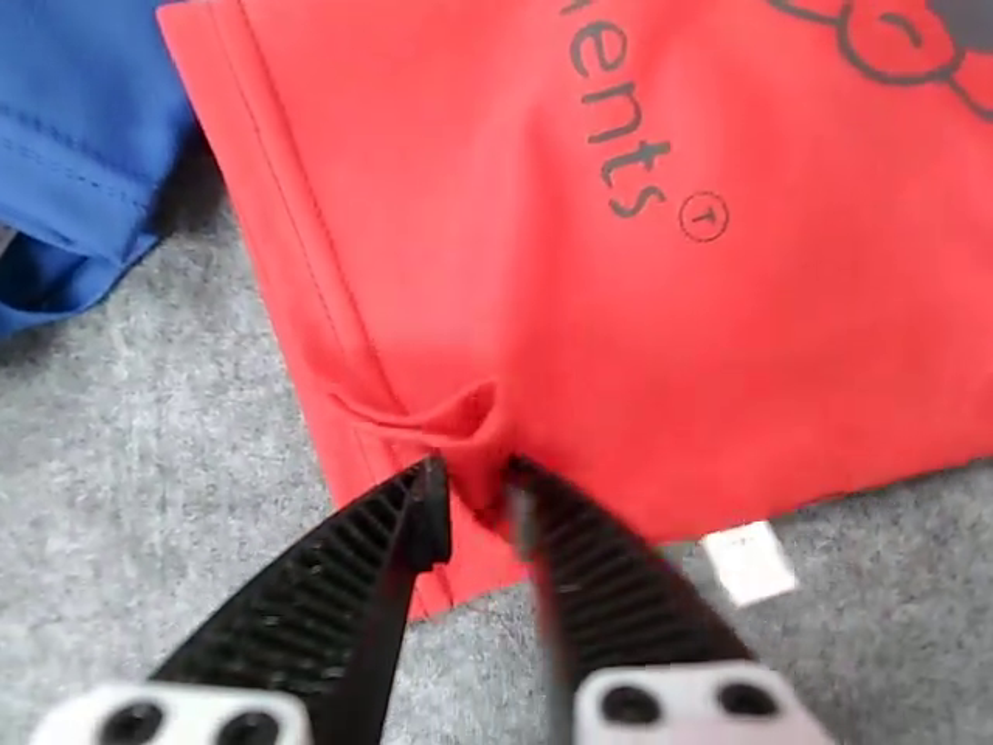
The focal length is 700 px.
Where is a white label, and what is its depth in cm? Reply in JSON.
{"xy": [747, 554], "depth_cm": 16.6}
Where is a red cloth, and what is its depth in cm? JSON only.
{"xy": [663, 247], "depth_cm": 15.1}
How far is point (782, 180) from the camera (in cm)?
14.8
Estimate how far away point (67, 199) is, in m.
0.145
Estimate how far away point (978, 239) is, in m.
0.144
